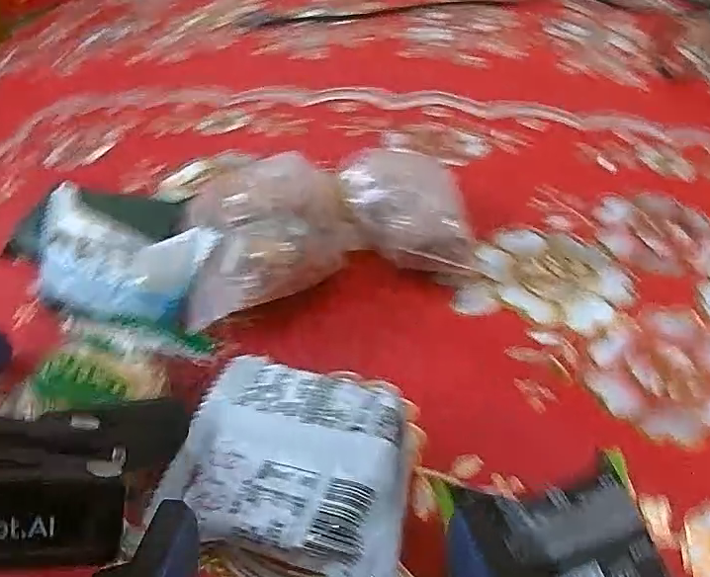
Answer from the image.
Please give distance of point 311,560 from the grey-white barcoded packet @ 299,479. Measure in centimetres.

2.1 centimetres or so.

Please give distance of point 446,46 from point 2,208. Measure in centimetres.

29.3 centimetres or so.

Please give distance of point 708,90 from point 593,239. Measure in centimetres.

20.2 centimetres or so.

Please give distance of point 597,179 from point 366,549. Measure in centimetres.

20.7 centimetres or so.

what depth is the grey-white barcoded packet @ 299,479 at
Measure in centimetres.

I'd estimate 14.8 centimetres.

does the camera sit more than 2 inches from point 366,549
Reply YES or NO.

YES

